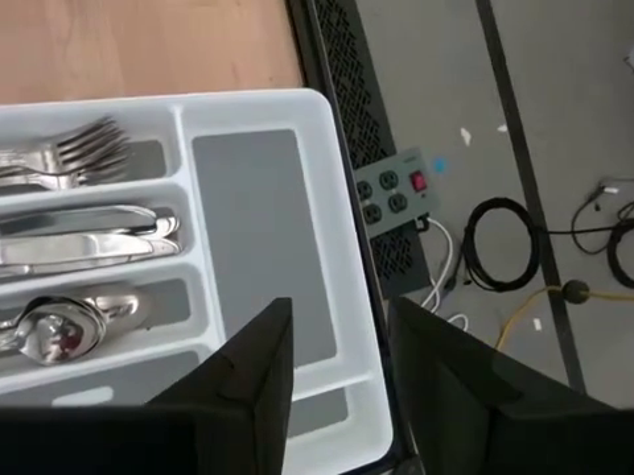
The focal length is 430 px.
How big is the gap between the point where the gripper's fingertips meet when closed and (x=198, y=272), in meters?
0.23

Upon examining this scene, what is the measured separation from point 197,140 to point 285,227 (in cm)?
10.6

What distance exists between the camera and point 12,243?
0.29 m

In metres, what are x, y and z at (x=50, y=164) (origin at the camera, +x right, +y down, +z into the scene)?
(-0.194, -0.054, 0.301)

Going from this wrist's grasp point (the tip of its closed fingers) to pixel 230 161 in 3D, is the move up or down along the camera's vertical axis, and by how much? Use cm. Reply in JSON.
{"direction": "up", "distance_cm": 8.5}

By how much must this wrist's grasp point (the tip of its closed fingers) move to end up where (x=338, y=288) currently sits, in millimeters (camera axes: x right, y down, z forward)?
(13, 25, 266)

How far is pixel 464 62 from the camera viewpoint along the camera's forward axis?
5.168 ft

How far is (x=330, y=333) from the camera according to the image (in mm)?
383

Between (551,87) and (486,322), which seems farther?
(551,87)

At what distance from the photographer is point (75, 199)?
0.966 ft

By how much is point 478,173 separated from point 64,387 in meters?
1.49

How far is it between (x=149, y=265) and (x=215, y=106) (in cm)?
13.4

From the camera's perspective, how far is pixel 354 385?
0.35m

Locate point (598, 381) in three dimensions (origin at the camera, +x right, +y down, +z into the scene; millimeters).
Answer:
(1055, 543, 1650)

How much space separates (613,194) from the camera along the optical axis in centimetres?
177.1

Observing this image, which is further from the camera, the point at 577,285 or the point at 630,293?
the point at 630,293

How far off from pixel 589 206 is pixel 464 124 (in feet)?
2.08

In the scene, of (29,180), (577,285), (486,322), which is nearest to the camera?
(29,180)

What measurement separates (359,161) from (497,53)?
1226 millimetres

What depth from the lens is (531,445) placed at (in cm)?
5.3

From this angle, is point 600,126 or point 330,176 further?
point 600,126

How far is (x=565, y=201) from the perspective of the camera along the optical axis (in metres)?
1.68

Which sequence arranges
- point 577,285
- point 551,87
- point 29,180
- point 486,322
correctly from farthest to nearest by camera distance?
point 551,87
point 486,322
point 577,285
point 29,180

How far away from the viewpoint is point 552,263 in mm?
1626

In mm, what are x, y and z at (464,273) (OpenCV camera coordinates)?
(496, 123, 1480)

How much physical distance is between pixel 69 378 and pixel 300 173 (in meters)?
0.25

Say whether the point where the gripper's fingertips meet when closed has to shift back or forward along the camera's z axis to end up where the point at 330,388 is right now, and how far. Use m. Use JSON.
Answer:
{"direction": "forward", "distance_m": 0.231}
